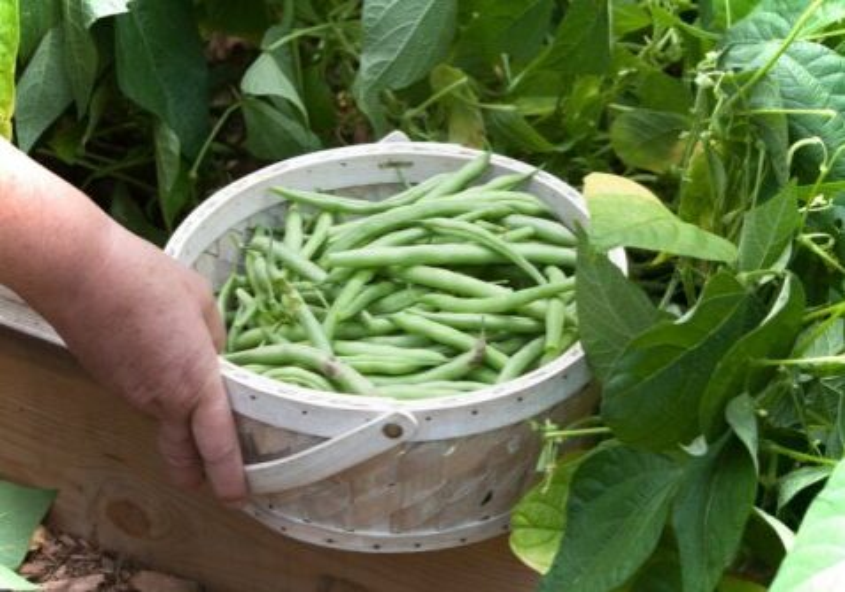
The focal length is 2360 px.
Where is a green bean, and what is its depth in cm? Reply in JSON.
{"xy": [447, 256], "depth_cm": 142.4}
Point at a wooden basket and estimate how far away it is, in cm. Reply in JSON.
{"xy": [379, 438], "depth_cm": 130.4}
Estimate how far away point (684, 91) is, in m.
1.50
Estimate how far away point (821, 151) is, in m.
1.33
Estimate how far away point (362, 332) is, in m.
1.41
